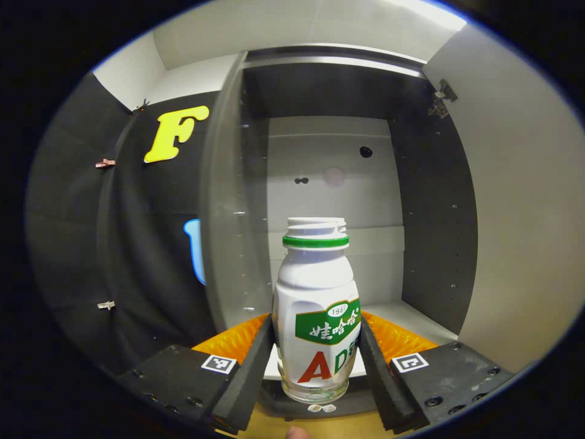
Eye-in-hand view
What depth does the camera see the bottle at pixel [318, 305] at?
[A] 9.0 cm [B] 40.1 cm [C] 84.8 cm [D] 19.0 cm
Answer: [A]
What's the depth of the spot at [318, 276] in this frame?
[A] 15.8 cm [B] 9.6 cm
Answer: [B]
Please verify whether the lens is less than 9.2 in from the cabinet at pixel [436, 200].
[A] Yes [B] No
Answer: [B]
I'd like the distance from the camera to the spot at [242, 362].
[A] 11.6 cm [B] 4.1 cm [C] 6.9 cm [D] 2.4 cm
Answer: [C]
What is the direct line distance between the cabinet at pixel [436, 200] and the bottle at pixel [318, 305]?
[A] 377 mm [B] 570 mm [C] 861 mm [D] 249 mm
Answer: [A]
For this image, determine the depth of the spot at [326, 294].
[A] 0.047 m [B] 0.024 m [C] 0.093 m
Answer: [C]
